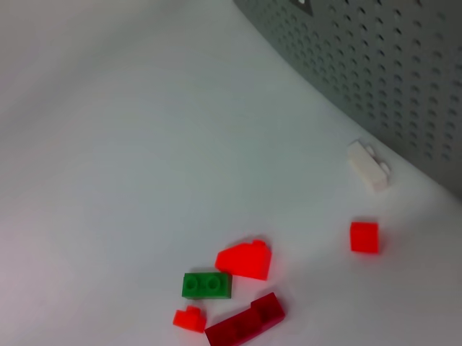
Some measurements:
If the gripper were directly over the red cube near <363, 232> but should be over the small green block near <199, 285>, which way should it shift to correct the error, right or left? left
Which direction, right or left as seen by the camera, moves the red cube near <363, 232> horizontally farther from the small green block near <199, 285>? right
